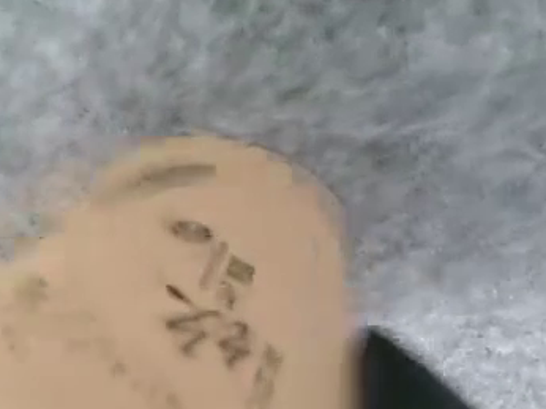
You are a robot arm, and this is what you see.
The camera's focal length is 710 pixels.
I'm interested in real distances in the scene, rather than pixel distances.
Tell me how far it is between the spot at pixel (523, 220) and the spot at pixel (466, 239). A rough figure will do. 1 cm
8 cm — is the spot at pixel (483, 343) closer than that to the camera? nope
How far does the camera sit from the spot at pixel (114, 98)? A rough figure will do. 12 cm
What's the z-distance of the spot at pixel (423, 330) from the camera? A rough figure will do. 14 cm
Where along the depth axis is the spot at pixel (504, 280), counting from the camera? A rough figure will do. 13 cm
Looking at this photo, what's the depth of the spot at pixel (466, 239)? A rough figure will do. 13 cm
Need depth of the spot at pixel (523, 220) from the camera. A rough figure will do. 12 cm
